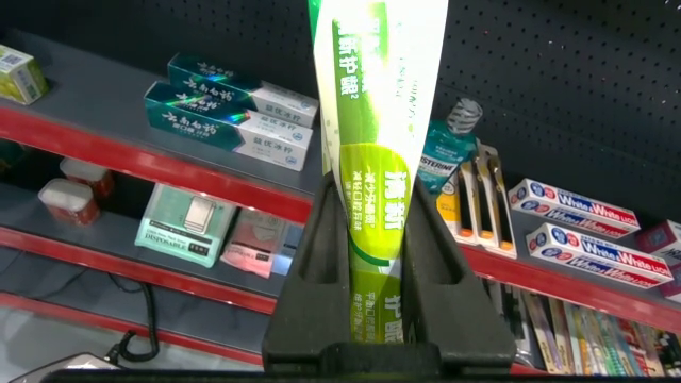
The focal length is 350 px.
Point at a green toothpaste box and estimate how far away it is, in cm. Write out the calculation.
Pixel: (187, 218)
Edge pixels: (145, 212), (224, 237)
Span in the image = sqrt((224 - 145)^2 + (237 - 212)^2) = 83 px
Actual span ≈ 18.1 cm
Distance = focal length * actual span / span in the image = 350 * 18.1 / 83 = 76.3 cm
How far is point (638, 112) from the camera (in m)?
0.634
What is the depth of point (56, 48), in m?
0.527
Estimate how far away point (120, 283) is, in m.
1.104
